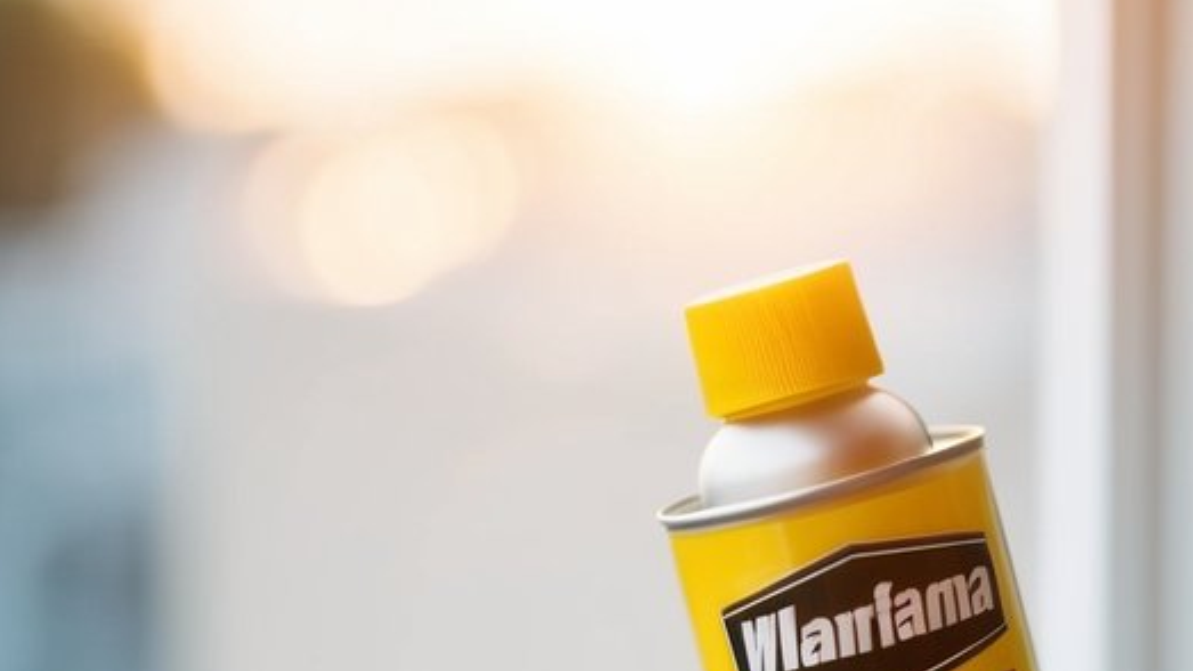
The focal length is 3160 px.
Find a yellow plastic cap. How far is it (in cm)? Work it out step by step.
Pixel: (783, 341)
Endpoints: (696, 364), (867, 320)
Span in the image = √((867 − 696)² + (364 − 320)²) = 177 px
Physical span ≈ 2.7 cm
Distance from the camera = focal length × physical span ÷ span in the image = 3160 × 2.7 ÷ 177 = 48.2 cm
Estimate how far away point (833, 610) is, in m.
0.481
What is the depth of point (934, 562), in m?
0.486
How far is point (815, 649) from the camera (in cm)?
48.3
